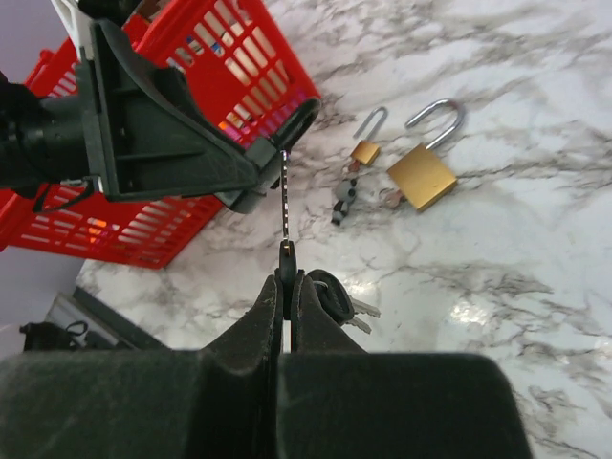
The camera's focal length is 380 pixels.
Operator: what depth is the spot at pixel column 62, row 81 at
Report lengths in cm. No need to be exact. Say it as you would aloud.
Robot: Sixty-one centimetres
Operator: What depth does the camera see the spot at pixel column 580, row 37 at in cm? No need to be exact. Say it as you would aloud.
Robot: Thirty-seven centimetres
Operator: From where this photo was taken, how far away is the spot at pixel column 203, row 21 in cm? No need to be exact. Say it as you would aloud.
Robot: Thirty-seven centimetres
